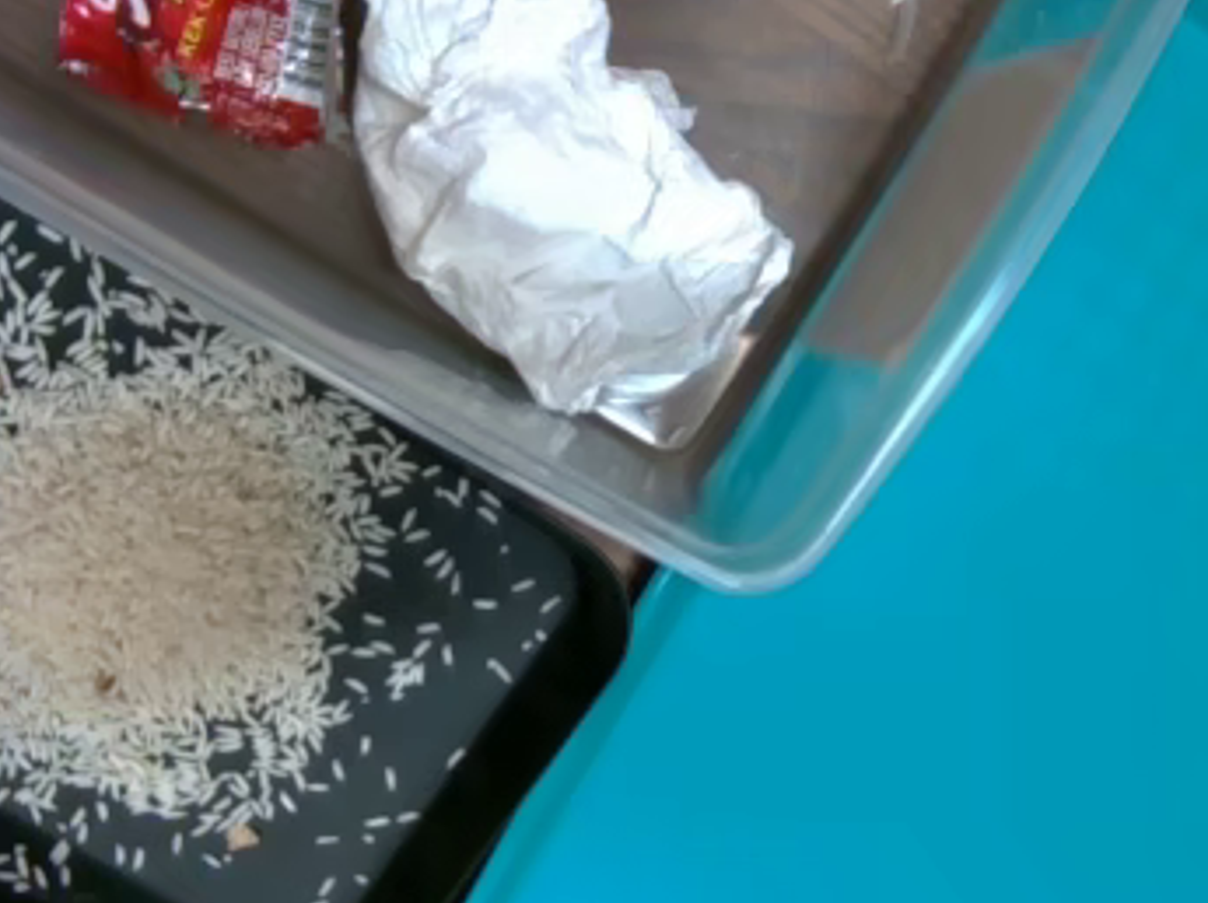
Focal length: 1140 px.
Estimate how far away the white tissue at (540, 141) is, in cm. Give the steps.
Physical span ≈ 6.8 cm
Edges: (395, 250), (637, 70)
Apparent span = √((637 − 395)² + (250 − 70)²) = 302 px
Distance = focal length × physical span ÷ apparent span = 1140 × 6.8 ÷ 302 = 25.7 cm
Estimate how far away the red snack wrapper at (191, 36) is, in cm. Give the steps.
Physical span ≈ 5.9 cm
Edges: (61, 36), (334, 36)
Apparent span = 334 − 61 = 273 px
Distance = focal length × physical span ÷ apparent span = 1140 × 5.9 ÷ 273 = 24.6 cm
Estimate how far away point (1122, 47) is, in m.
0.22
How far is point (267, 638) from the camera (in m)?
0.31
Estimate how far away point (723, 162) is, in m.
0.30
